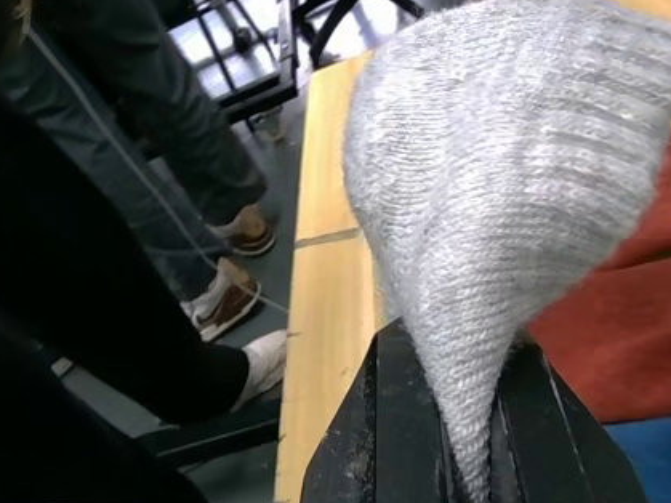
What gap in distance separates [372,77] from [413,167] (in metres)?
0.021

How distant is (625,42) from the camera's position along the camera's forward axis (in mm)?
75

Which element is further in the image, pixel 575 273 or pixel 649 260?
pixel 649 260

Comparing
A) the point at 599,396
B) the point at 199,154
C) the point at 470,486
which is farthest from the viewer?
the point at 199,154

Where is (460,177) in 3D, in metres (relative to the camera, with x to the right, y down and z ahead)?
(0.015, -0.009, 0.075)

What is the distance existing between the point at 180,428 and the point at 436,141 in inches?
38.59

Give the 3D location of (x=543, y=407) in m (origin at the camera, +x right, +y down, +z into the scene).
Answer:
(0.022, 0.017, 0.064)

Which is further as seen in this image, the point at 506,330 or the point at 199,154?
the point at 199,154

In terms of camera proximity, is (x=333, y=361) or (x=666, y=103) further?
(x=333, y=361)

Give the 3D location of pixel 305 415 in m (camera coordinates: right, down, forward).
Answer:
(-0.014, 0.080, 0.302)

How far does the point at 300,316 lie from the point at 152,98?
90.3 centimetres

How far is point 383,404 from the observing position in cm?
6.7

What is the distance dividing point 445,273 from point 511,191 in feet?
0.039

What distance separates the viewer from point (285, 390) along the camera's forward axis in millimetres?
316

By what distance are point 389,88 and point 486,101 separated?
17 millimetres

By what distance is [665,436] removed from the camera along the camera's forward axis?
209mm

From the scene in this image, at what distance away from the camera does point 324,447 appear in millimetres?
66

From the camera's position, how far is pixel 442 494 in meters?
0.059

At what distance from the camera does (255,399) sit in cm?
106.8

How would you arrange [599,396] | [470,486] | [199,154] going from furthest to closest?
[199,154] > [599,396] > [470,486]

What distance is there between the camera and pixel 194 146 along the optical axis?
48.26 inches

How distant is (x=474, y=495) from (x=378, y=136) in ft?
0.160

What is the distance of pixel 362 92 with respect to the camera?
0.314 ft
